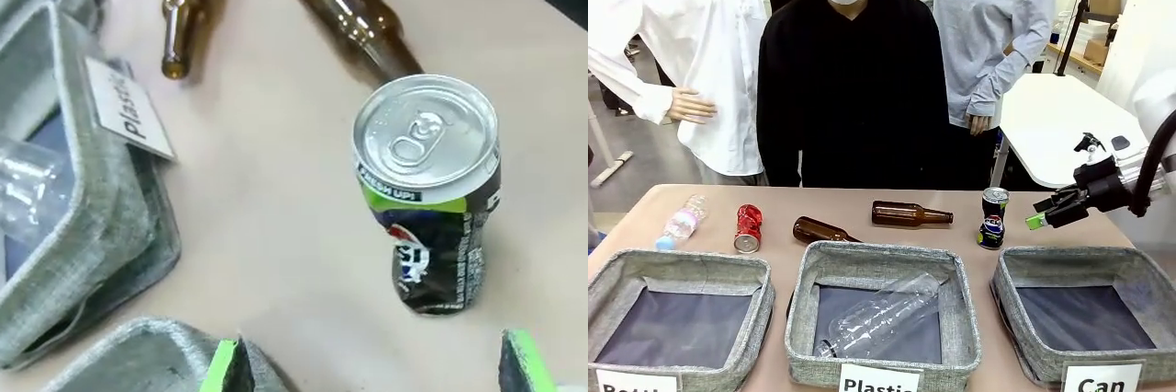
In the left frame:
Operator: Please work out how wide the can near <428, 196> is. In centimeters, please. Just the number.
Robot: 4.9
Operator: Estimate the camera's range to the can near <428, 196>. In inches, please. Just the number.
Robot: 6.2
